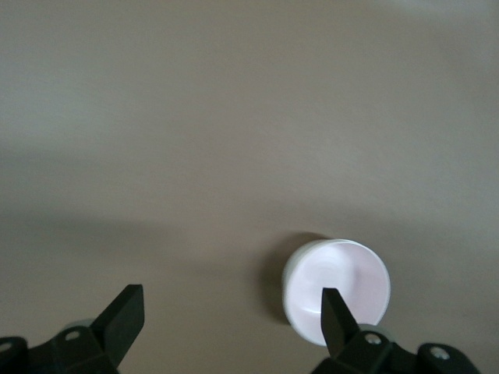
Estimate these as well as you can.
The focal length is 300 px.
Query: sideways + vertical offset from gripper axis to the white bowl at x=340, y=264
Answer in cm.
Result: 11.5 cm to the right and 4.3 cm down
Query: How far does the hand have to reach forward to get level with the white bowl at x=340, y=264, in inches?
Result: approximately 7.6 in
